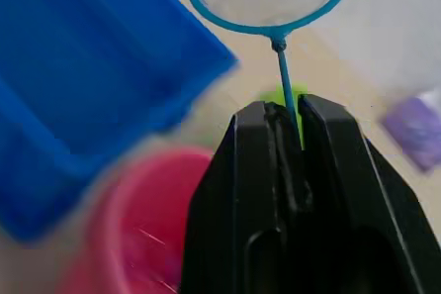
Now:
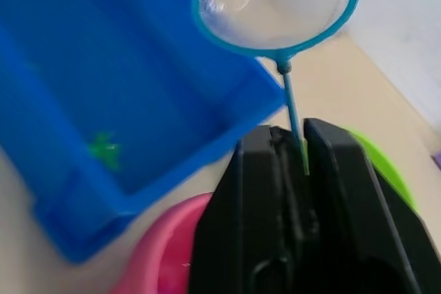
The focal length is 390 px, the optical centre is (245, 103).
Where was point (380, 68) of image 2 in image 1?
[323, 40]
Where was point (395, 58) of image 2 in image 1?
[337, 29]
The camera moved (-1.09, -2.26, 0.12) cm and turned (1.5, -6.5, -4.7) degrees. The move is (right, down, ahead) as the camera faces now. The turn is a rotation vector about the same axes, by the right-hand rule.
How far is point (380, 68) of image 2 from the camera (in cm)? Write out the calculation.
Match in image 1: (323, 40)
Lens distortion: small
Corrected for the turn = (323, 40) rotated by (-1.5, 6.5, 4.7) degrees = (375, 57)
Parallax in y = 57 - 68 = -11 px
Pixels from centre = 57 - 103 = -46 px
Depth = (focal length * move down - pixels from centre * move ahead) / parallax = (390 * (-2.26) - (-46) * 0.12) / (-11) = (-881.4 - (-5.52)) / (-11) = -875.88 / (-11) = 79.6 cm
